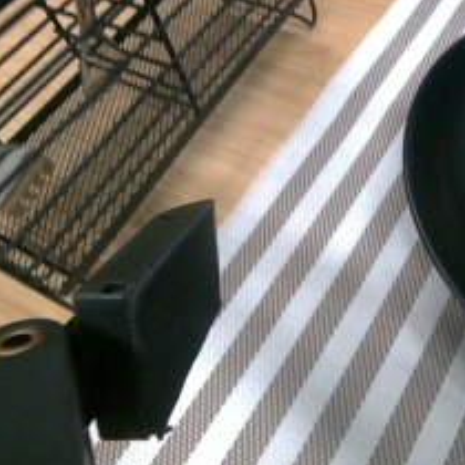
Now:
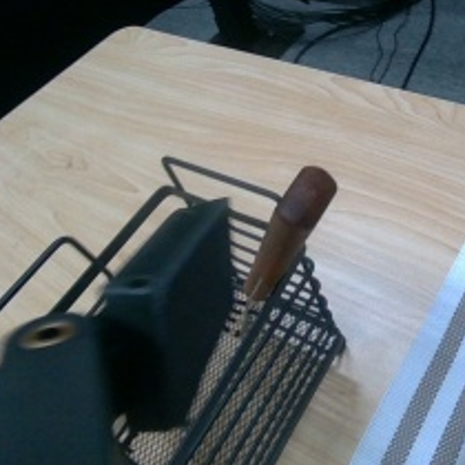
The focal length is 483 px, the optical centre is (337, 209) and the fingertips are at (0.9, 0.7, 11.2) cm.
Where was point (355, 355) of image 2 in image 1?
[327, 29]
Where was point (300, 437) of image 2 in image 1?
[267, 86]
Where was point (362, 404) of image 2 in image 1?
[331, 60]
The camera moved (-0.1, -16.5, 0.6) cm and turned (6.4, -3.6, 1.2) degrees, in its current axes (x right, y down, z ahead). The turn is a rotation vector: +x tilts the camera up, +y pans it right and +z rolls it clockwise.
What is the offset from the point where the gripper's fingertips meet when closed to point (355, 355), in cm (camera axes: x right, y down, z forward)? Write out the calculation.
In image 1: (327, 29)
Lens distortion: small
Without the rotation = (327, 29) rotated by (-6.4, 3.6, -1.2) degrees = (354, 88)
Disparity in y = 88 − 355 = -267 px
Pixels from centre = 88 − 209 = -121 px
Depth = (focal length × move down − pixels from centre × move ahead) / disparity = (483 × (-16.5) − (-121) × 0.6) / (-267) = (-7969.5 − (-72.6)) / (-267) = -7896.9 / (-267) = 29.6 cm
Right of the camera = (x − centre x) × depth / focal length = (355 − 337) × 29.6 / 483 = 1.1 cm
Down from the camera = (y − centre y) × depth / focal length = (355 − 209) × 29.6 / 483 = 8.9 cm
Offset = (right, down, depth) − fingertips = (1.1, 8.9, 29.6) − (0.9, 0.7, 11.2) = (0.2, 8.2, 18.4) cm
If I closed now, would that point be between the fingertips? no
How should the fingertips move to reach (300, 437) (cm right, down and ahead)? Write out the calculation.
In image 1: (267, 86)
Lens distortion: small
Without the rotation = (267, 86) rotated by (-6.4, 3.6, -1.2) degrees = (297, 144)
Disparity in y = 144 − 437 = -293 px
Pixels from centre = 144 − 209 = -65 px
Depth = (focal length × move down − pixels from centre × move ahead) / disparity = (483 × (-16.5) − (-65) × 0.6) / (-293) = (-7969.5 − (-39)) / (-293) = -7930.5 / (-293) = 27.1 cm
Right of the camera = (x − centre x) × depth / focal length = (300 − 337) × 27.1 / 483 = -2.1 cm
Down from the camera = (y − centre y) × depth / focal length = (437 − 209) × 27.1 / 483 = 12.8 cm
Offset = (right, down, depth) − fingertips = (-2.1, 12.8, 27.1) − (0.9, 0.7, 11.2) = (-3.0, 12.1, 15.9) cm
If I closed now, would that point be between the fingertips? no
